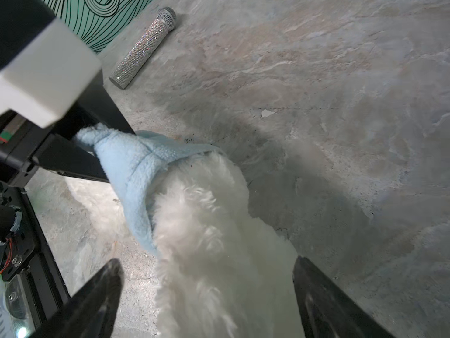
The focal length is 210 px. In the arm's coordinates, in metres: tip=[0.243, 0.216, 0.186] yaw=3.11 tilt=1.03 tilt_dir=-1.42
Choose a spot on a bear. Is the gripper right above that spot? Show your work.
Bear: at (203, 226)
Where the gripper would land: (248, 277)
Offset right in the picture ≈ -0.004 m
Offset up in the picture ≈ 0.021 m
Picture right, in the arm's axes = (cos(yaw), sin(yaw)) = (cos(3.11), sin(3.11)) = (-1.000, 0.032)
Picture up, in the arm's axes = (-sin(yaw), cos(yaw)) = (-0.032, -1.000)
Move = offset right * picture right + offset up * picture up = -0.004 * (-1.000, 0.032) + 0.021 * (-0.032, -1.000) = (0.003, -0.021) m
Target = tip + move = (0.243, 0.216) + (0.003, -0.021) = (0.246, 0.195) m
Length of the move = sqrt(0.003^2 + (-0.021)^2) = 0.021 m
Lined up (within 0.02 m)? 0.021 >= 0.02, so no
